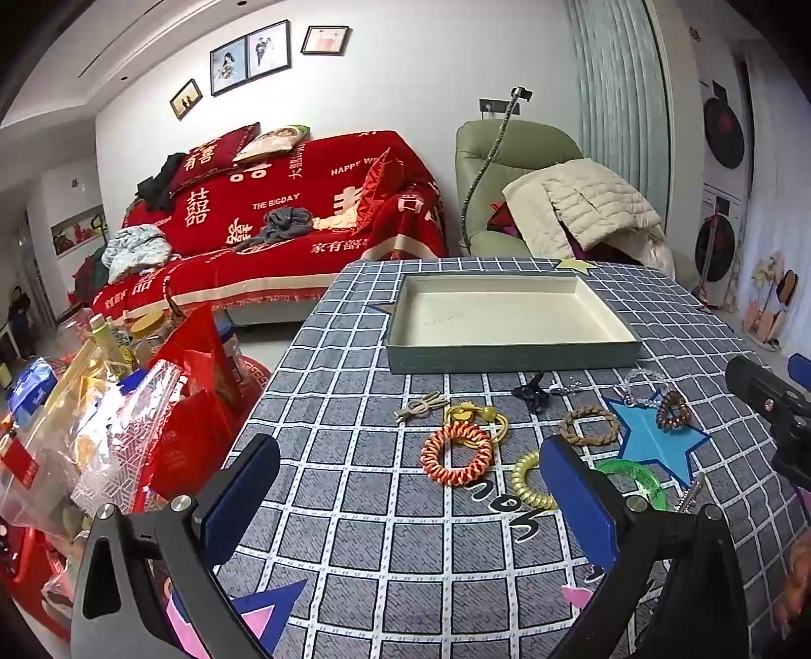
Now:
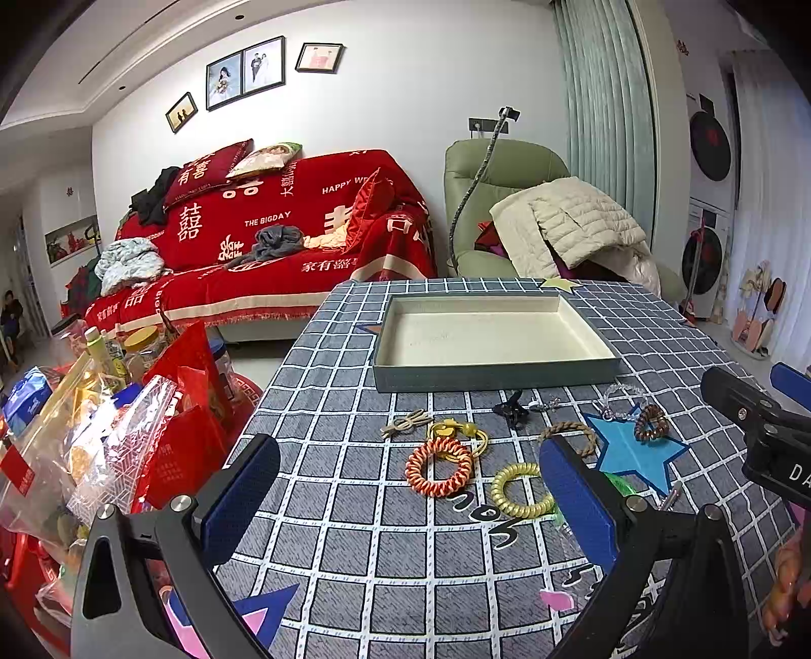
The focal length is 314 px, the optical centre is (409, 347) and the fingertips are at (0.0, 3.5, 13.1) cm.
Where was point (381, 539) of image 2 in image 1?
[396, 531]
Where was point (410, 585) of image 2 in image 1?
[425, 581]
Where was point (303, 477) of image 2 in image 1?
[313, 464]
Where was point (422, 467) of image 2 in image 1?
[439, 454]
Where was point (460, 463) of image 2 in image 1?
[479, 449]
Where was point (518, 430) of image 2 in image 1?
[538, 415]
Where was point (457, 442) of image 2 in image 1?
[476, 426]
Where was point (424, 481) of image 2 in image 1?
[440, 468]
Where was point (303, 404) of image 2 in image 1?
[313, 386]
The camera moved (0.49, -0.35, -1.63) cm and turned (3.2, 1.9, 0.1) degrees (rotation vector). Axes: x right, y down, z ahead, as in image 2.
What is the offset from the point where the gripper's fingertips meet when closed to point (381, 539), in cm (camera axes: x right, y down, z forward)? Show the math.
Match in image 1: (396, 531)
Lens distortion: too large to triangulate
Estimated depth ≈ 19.3 cm
Right of the camera ≈ -1.9 cm
Down from the camera ≈ 13.7 cm
Offset = (right, down, depth) - fingertips = (-1.9, 13.7, 19.3) - (0.0, 3.5, 13.1) = (-1.9, 10.2, 6.2) cm
Between the fingers? no
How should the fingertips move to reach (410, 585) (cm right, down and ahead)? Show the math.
Match in image 1: (425, 581)
Lens distortion: too large to triangulate
Estimated depth ≈ 16.0 cm
Right of the camera ≈ 0.1 cm
Down from the camera ≈ 15.5 cm
Offset = (right, down, depth) - fingertips = (0.1, 15.5, 16.0) - (0.0, 3.5, 13.1) = (0.1, 12.0, 2.9) cm
Between the fingers? no
